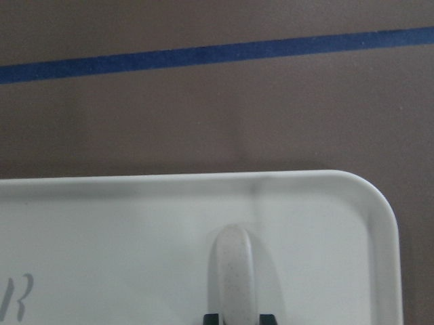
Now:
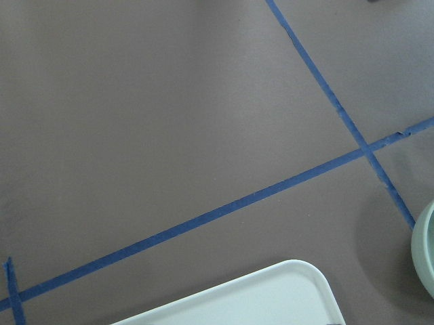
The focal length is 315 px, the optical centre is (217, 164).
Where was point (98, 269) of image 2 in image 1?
out of view
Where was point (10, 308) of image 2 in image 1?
out of view
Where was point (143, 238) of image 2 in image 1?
[86, 56]
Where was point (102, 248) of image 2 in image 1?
[10, 50]
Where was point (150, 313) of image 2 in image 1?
[63, 184]
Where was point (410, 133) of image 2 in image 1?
out of view
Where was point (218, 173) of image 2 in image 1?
out of view
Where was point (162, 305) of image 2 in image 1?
[88, 178]
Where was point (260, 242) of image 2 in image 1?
[293, 125]
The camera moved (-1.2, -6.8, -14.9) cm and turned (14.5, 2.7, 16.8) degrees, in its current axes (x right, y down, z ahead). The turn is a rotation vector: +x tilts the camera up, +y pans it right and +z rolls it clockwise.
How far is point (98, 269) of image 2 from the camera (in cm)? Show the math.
Same point in image 1: out of view, so can't triangulate
Depth by eye ≈ 31.5 cm
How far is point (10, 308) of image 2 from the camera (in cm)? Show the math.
Same point in image 1: out of view, so can't triangulate
Depth by eye ≈ 30.2 cm
